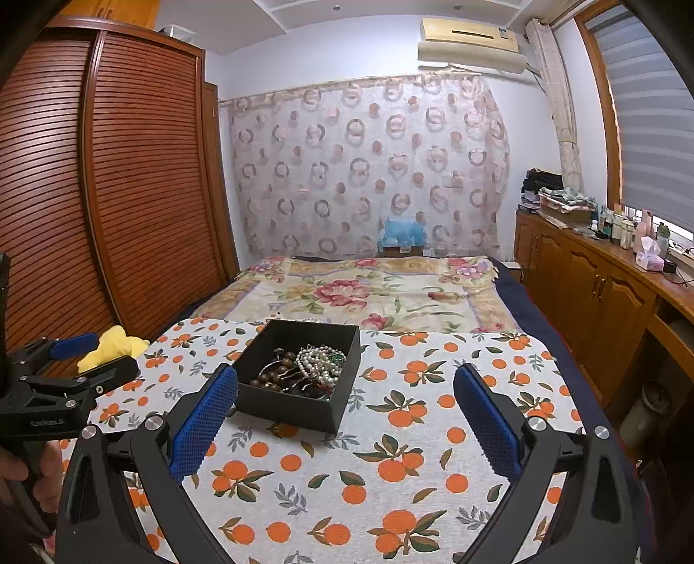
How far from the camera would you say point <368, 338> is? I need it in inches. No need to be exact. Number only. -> 16
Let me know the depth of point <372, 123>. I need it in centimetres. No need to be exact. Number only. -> 177
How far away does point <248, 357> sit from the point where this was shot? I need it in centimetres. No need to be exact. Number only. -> 31
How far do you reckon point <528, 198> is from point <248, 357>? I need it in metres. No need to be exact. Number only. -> 2.20
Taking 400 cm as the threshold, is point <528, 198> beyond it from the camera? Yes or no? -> no
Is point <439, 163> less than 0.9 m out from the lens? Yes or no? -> no
